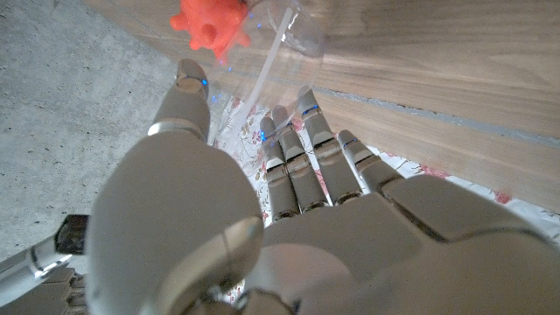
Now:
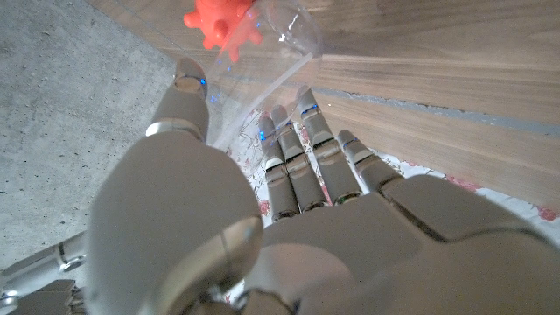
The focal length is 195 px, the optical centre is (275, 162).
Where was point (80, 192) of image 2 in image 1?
[54, 189]
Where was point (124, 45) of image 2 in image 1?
[95, 29]
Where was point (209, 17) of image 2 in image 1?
[196, 21]
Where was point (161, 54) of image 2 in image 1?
[137, 40]
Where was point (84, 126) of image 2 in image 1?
[54, 119]
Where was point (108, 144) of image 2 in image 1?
[82, 138]
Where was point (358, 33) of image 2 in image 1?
[343, 40]
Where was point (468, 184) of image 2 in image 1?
[439, 172]
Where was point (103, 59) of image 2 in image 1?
[71, 46]
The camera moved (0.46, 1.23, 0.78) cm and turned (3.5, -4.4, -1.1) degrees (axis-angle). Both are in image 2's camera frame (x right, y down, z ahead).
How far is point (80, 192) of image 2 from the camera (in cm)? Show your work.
Same point in image 1: (54, 189)
Lens distortion: small
With the camera's turn undone = (54, 189) rotated by (-3.5, 4.4, 1.1) degrees = (83, 195)
Disparity in x = 83 - 80 = 3 px, too small to triangulate
Depth by eye ≈ 61.8 cm
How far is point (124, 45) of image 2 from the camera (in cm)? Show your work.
Same point in image 1: (95, 29)
Lens distortion: small, but non-square pixels can throw off triangulation
Depth by eye ≈ 56.4 cm
